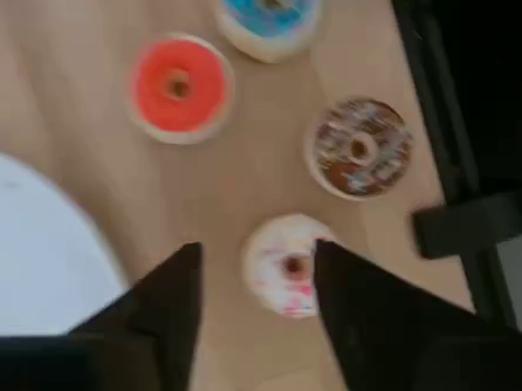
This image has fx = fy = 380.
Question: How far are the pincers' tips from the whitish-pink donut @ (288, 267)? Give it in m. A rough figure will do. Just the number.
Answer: 0.08

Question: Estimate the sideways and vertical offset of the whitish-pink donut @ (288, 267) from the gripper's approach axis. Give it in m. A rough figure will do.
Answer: 0.02 right, then 0.05 down

